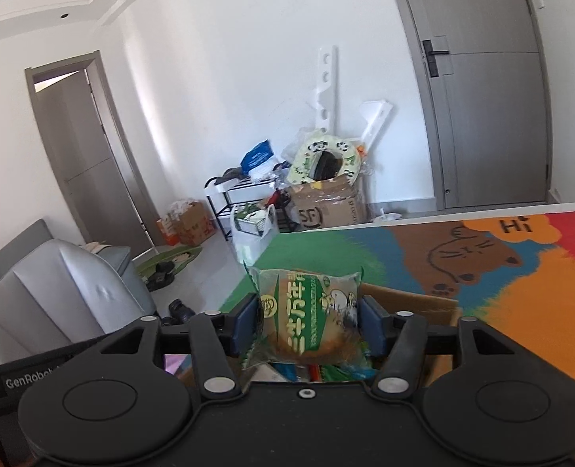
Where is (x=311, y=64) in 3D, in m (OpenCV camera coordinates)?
(0.133, -1.036, 1.607)

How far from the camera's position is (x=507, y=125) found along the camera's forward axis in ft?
4.35

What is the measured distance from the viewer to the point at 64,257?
24.78 inches

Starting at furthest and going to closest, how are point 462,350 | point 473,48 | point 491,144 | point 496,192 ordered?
1. point 496,192
2. point 491,144
3. point 473,48
4. point 462,350

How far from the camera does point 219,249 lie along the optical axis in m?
2.29

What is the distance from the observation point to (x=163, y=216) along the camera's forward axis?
8.709 ft

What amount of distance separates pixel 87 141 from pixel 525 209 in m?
2.89

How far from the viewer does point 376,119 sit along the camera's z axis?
1561 mm

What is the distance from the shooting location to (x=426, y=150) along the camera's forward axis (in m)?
1.63

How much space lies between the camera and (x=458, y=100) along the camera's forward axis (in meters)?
1.39

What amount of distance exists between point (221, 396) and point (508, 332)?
0.30m

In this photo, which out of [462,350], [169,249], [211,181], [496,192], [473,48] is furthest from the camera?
[169,249]

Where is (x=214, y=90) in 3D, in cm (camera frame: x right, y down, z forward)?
(-54.3, -103.3, 192.6)

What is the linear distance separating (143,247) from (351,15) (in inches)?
103.17

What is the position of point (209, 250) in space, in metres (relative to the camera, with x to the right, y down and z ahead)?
(-0.624, 0.138, 2.321)

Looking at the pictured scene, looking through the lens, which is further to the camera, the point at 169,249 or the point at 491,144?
the point at 169,249

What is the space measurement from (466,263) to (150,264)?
250.9 centimetres

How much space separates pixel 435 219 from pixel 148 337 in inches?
19.02

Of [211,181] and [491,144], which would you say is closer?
[491,144]

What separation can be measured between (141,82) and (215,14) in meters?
0.93

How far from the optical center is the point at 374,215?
1911 mm

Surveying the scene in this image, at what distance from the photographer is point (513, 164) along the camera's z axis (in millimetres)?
1424
